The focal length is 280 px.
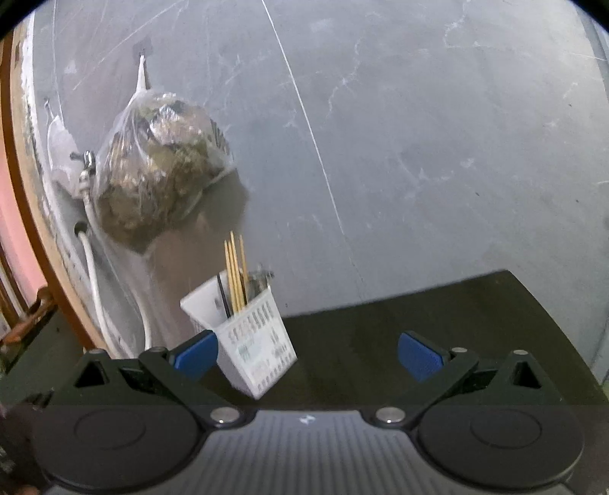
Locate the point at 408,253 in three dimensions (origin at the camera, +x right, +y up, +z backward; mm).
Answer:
(187, 13, -502)

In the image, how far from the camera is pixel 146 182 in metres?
0.390

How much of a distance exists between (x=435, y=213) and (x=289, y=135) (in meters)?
0.292

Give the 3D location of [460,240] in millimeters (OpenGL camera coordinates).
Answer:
(285, 36, -473)

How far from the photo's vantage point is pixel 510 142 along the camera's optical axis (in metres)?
0.390

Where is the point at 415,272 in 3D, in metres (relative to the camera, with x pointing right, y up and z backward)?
(0.206, -0.022, -0.513)

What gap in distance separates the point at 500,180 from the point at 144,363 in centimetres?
56.3

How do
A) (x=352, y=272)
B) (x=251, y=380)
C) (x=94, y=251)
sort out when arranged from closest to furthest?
(x=251, y=380), (x=352, y=272), (x=94, y=251)

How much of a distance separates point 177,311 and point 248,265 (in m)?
0.268

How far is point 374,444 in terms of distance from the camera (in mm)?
45

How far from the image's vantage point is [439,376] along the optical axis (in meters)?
0.068

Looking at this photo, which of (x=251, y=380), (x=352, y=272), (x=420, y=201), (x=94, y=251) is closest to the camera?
(x=251, y=380)

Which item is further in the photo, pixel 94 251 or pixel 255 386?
pixel 94 251

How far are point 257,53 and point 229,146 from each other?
0.623 ft

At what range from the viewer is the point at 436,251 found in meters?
0.490

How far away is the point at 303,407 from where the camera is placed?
0.367 meters

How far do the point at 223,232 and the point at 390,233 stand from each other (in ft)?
1.060

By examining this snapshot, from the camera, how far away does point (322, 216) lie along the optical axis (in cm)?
50.5

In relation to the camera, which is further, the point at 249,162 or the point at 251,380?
the point at 249,162

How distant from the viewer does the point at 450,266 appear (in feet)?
1.624

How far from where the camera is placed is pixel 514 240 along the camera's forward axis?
45.0cm

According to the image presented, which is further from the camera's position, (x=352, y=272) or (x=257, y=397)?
(x=352, y=272)

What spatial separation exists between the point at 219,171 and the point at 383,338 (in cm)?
39.5
